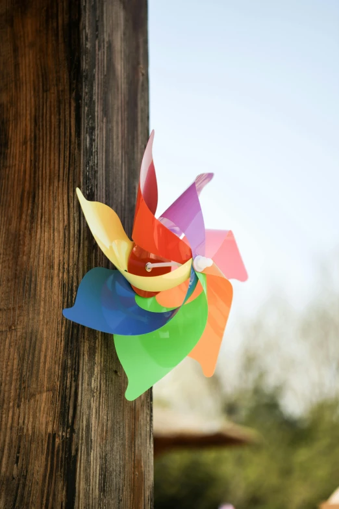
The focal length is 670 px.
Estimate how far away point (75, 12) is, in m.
0.640
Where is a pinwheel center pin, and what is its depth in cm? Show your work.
Position in the image: (161, 264)
Opposite edges: (145, 267), (180, 263)
Apparent size = √((180 − 145)² + (267 − 263)²) = 35 px
Actual size ≈ 3.1 cm
Distance = focal length × actual size / apparent size = 670 × 3.1 / 35 = 59.3 cm
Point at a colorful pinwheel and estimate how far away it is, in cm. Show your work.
Position in the image: (159, 283)
Opposite edges: (153, 131), (157, 381)
Apparent size = √((157 − 153)² + (381 − 131)²) = 250 px
Actual size ≈ 21.6 cm
Distance = focal length × actual size / apparent size = 670 × 21.6 / 250 = 57.9 cm
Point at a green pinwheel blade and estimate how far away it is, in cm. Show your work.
Position in the image: (162, 345)
Opposite edges: (125, 394), (206, 301)
Apparent size = √((206 − 125)² + (394 − 301)²) = 123 px
Actual size ≈ 10.7 cm
Distance = focal length × actual size / apparent size = 670 × 10.7 / 123 = 58.3 cm
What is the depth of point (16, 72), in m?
0.671
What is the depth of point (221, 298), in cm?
61.9
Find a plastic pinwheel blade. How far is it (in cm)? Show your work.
Position in the image: (117, 305)
Opposite edges: (76, 298), (175, 314)
Apparent size = √((175 − 76)² + (314 − 298)²) = 100 px
Actual size ≈ 8.5 cm
Distance = focal length × actual size / apparent size = 670 × 8.5 / 100 = 57.0 cm
